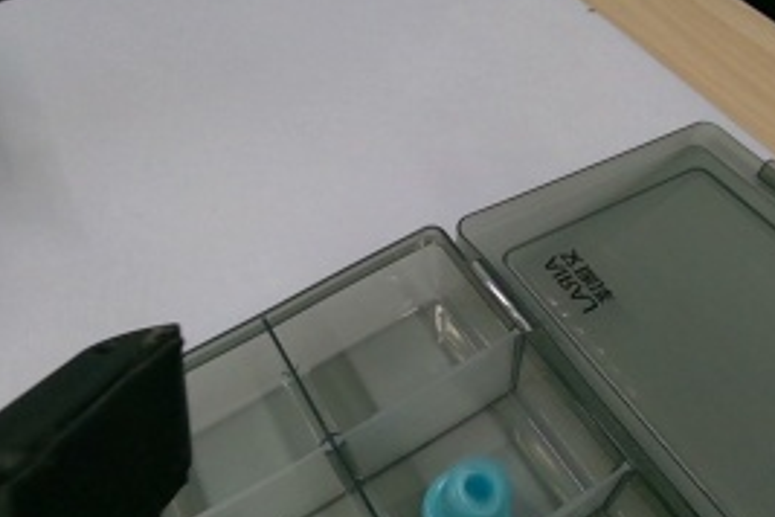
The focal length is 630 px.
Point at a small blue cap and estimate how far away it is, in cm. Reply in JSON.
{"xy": [462, 509], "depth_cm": 16.5}
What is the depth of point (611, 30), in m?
0.322
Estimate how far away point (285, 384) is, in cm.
22.5
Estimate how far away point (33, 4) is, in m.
0.374
